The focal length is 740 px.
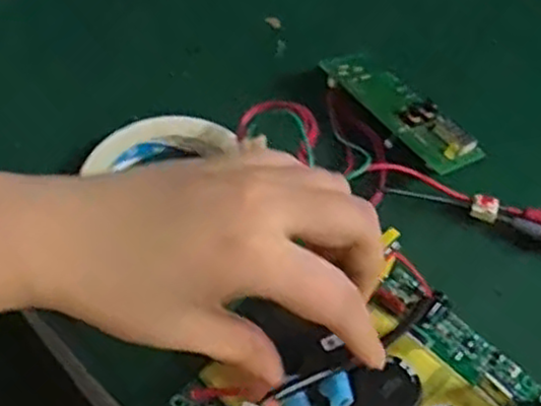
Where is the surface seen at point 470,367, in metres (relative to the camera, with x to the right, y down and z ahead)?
(0.101, 0.084, 0.376)

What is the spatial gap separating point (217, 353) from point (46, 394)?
1.279ft

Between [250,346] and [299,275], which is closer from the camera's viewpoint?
[299,275]

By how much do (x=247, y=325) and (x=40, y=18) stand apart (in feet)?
1.07

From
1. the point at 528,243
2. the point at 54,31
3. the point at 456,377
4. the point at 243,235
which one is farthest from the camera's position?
the point at 54,31

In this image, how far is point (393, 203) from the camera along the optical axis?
42.5 cm

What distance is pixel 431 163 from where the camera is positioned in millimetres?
428

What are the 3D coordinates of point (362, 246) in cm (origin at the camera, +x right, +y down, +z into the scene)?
(3.6, 1.7, 29.0)

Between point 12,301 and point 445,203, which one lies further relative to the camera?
point 445,203

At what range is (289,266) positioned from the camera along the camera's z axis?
263 mm

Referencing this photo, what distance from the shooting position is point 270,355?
0.995 feet

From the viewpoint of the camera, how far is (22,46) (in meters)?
0.53

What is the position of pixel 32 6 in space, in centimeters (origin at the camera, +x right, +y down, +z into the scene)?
(-16.7, -13.8, 52.3)

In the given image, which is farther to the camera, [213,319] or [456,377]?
[456,377]

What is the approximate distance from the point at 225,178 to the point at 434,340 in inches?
6.70

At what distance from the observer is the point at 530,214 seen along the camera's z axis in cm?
41.8

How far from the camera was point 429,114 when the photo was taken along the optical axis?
1.456ft

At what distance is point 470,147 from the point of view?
0.43 meters

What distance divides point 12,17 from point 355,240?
0.34m

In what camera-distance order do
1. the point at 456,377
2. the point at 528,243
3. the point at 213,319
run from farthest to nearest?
the point at 528,243, the point at 456,377, the point at 213,319

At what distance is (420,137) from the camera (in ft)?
1.42

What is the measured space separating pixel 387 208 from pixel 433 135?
0.05 meters

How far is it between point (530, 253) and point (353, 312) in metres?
0.17
